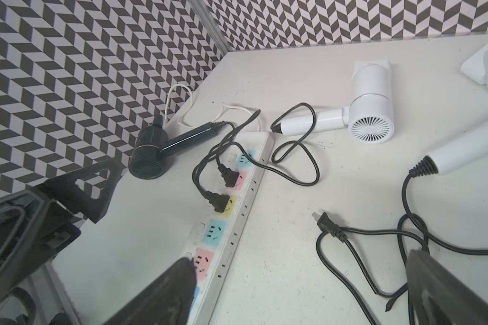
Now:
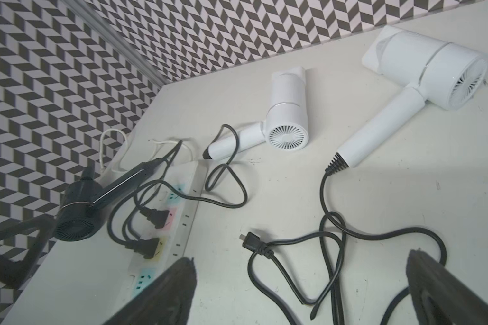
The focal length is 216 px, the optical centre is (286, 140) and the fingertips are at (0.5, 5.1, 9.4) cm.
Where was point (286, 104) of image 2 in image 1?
[377, 96]
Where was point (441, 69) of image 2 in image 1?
out of view
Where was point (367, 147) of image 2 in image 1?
[463, 157]
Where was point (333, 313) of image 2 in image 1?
[411, 312]
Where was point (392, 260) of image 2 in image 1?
[479, 277]
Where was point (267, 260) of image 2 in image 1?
[339, 243]
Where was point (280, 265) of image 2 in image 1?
[354, 251]
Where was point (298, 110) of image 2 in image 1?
[389, 104]
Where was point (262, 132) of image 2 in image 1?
[343, 118]
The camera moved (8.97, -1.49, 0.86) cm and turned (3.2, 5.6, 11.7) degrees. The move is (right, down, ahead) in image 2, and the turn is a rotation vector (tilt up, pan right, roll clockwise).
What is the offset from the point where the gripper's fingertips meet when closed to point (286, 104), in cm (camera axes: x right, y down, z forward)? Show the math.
Same point in image 1: (377, 96)
Lens distortion: small
Without the rotation = (377, 96) rotated by (-3.2, -5.6, -11.7) degrees = (343, 95)
Disparity in x = 343 - 286 = 57 px
Pixels from centre = 343 - 286 = 57 px
Depth = (focal length * move right - pixels from centre * move ahead) / disparity = (216 * 8.97 - 57 * 0.86) / 57 = (1937.52 - 49.02) / 57 = 1888.5 / 57 = 33.1 cm
Right of the camera: about 0.0 cm
Down from the camera: about -5.2 cm
From the fingertips = (right, down, depth) - fingertips = (0.0, -5.2, 33.1) - (0.5, 5.1, 9.4) = (-0.5, -10.3, 23.7) cm
Would closing now pinch that exact spot? no
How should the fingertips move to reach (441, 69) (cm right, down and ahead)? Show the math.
Same point in image 1: out of view, so can't triangulate
Depth: about 25.2 cm
Right of the camera: about 18.0 cm
Down from the camera: about -7.9 cm
From the fingertips = (right, down, depth) - fingertips = (18.0, -7.9, 25.2) - (0.5, 5.1, 9.4) = (17.5, -13.0, 15.8) cm
Would closing now pinch that exact spot? no
